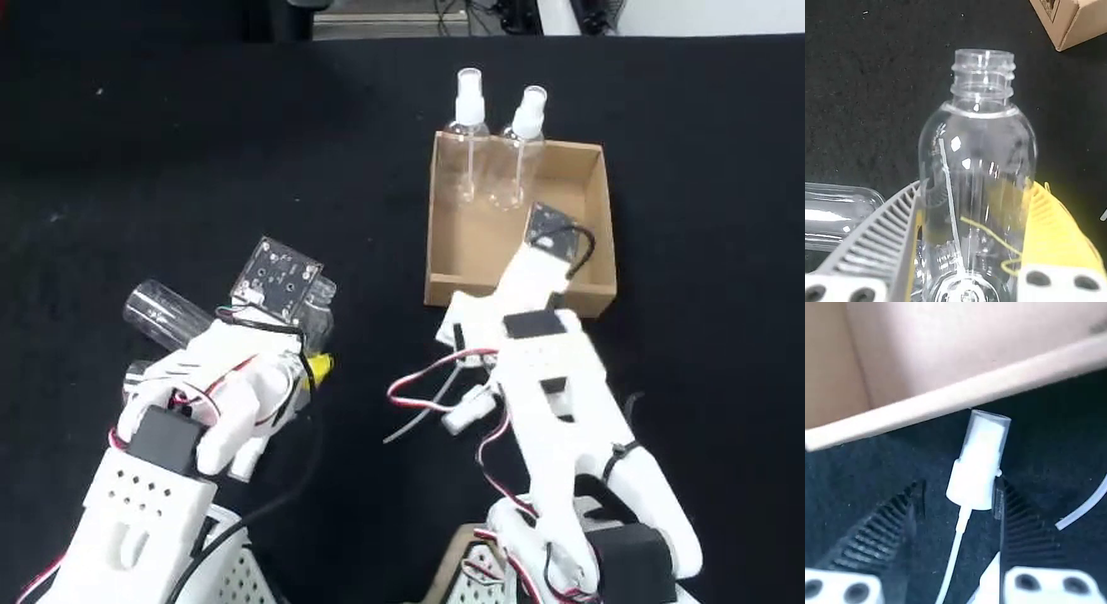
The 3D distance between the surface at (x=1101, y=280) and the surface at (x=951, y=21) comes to 23.9 cm.
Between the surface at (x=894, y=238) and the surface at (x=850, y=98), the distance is 18.9 cm.
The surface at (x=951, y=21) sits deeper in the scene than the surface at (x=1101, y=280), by 18.2 cm.
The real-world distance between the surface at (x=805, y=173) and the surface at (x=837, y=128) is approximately 4.5 cm.
